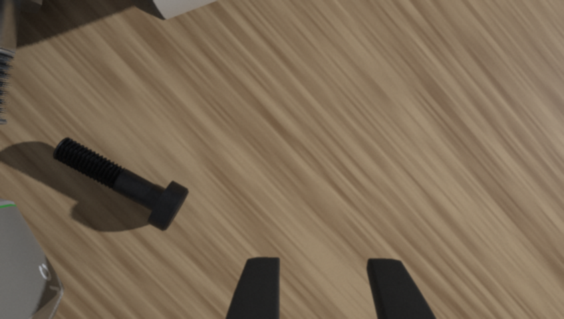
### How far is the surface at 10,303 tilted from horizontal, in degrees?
~82 degrees

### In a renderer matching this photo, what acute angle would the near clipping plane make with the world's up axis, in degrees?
~84 degrees

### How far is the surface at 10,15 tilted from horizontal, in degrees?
~76 degrees

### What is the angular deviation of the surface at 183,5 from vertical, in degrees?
~3 degrees

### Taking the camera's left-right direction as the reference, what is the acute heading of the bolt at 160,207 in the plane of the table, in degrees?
~30 degrees

